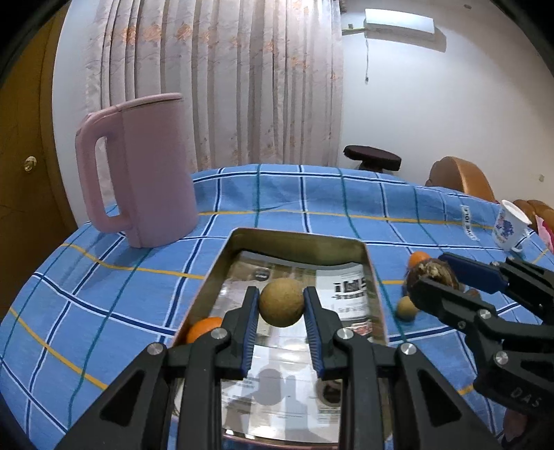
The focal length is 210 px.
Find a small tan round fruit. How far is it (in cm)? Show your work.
Pixel: (281, 299)
Opposite edges: (281, 278), (281, 327)
Apparent size = 327 − 278 = 49 px
True size ≈ 2.6 cm
Depth = focal length × true size ÷ apparent size = 210 × 2.6 ÷ 49 = 11.1 cm
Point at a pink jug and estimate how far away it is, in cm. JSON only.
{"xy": [143, 132], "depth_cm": 20.0}
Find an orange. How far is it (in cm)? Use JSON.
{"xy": [416, 257], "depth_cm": 23.5}
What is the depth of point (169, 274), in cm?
23.3
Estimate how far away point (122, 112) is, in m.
0.168
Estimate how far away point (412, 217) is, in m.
0.359
